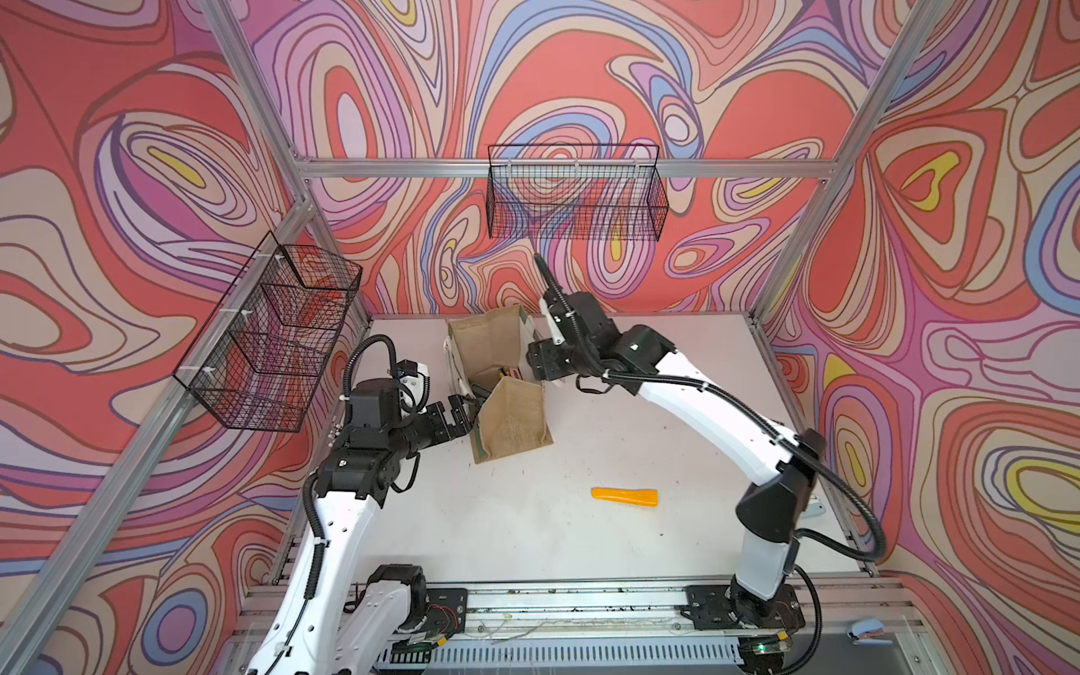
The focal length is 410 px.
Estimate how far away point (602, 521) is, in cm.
85.8
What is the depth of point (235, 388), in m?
0.715
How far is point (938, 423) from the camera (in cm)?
69.2
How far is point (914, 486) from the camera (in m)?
0.744
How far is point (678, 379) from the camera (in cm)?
50.5
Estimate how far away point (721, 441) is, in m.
0.493
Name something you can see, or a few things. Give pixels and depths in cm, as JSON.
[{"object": "small blue stapler", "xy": [872, 629], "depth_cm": 72.0}, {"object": "orange utility knife", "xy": [631, 496], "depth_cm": 88.1}]
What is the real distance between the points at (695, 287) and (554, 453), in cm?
64.0
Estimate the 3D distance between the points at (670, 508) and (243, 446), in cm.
85.6
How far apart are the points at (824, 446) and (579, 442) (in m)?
0.560
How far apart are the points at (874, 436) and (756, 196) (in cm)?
58.6
